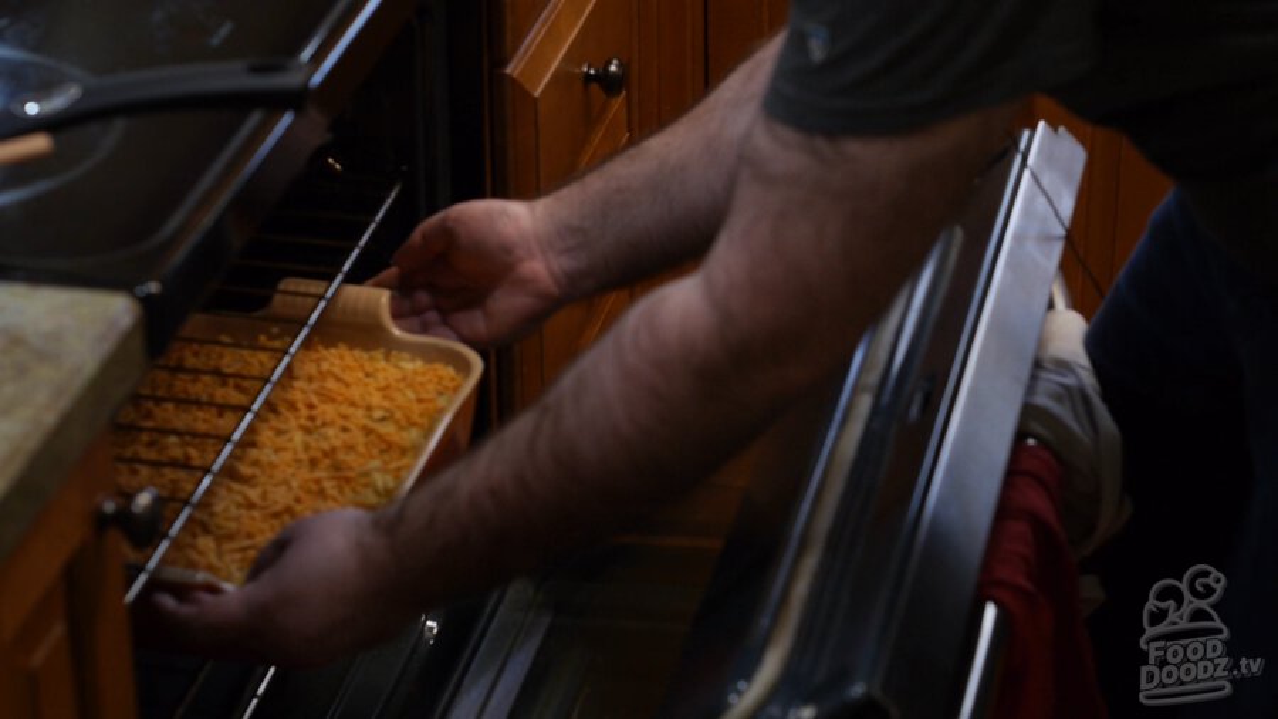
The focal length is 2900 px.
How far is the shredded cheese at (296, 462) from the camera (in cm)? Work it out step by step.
Edges: (163, 565), (465, 373)
True span ≈ 21.6 cm
Apparent span = sqrt((465 - 163)^2 + (565 - 373)^2) = 358 px
Distance from the camera = focal length * true span / apparent span = 2900 * 21.6 / 358 = 175.0 cm
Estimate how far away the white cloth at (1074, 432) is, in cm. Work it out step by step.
Edges: (1046, 315), (1113, 536)
True span ≈ 14.2 cm
Apparent span = sqrt((1113 - 1046)^2 + (536 - 315)^2) = 231 px
Distance from the camera = focal length * true span / apparent span = 2900 * 14.2 / 231 = 178.3 cm
